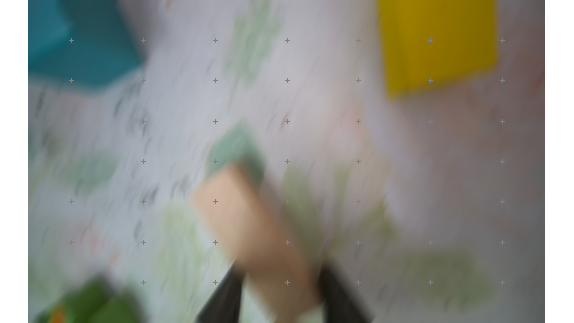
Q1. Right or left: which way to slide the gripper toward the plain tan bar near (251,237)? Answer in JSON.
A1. {"answer": "left"}

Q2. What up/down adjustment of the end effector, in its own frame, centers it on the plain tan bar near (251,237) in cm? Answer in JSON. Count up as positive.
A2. {"up_cm": 2.6}

